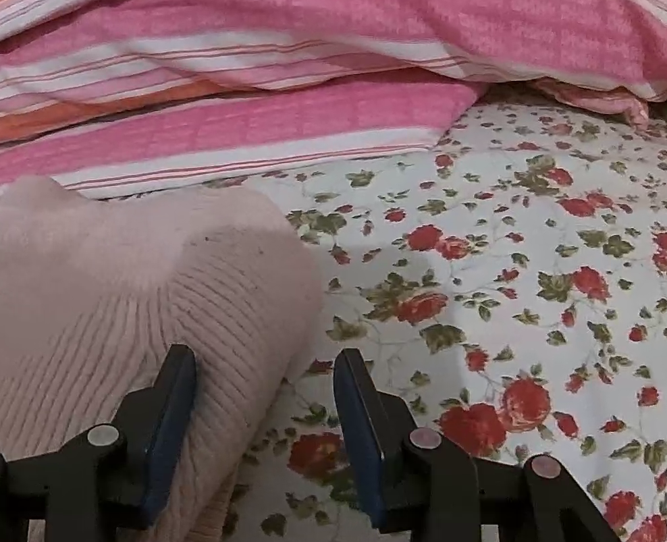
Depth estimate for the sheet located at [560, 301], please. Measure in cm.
16.5 cm
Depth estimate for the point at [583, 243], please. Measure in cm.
18.8 cm
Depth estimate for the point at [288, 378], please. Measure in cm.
15.3 cm
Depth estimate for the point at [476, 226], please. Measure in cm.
20.7 cm
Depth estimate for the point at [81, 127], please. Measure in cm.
33.3 cm
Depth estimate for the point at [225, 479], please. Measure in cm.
11.5 cm
